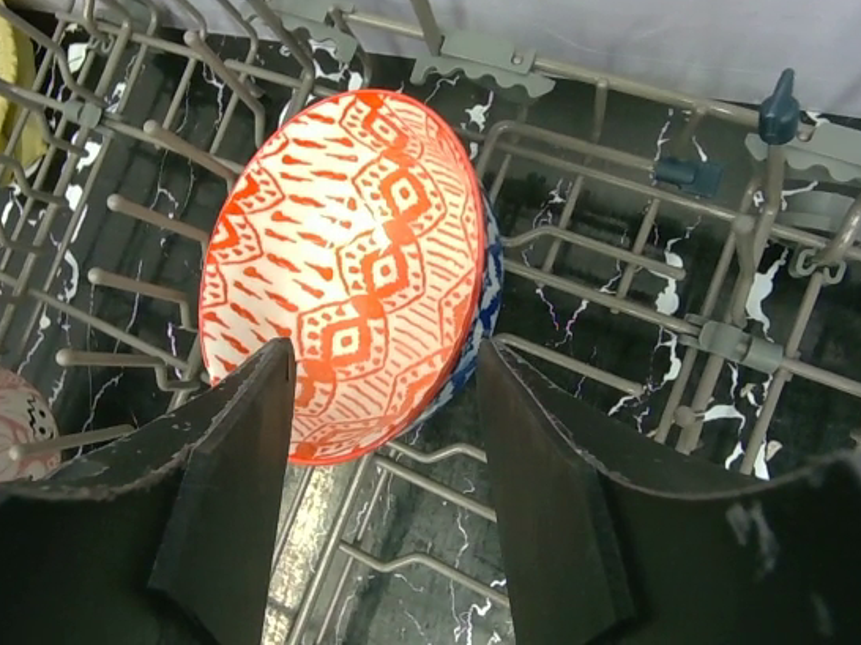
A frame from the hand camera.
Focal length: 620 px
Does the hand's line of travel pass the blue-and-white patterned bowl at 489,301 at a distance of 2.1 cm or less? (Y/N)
N

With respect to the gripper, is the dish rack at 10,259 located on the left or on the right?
Left!

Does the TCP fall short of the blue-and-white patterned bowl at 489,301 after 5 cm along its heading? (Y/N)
N

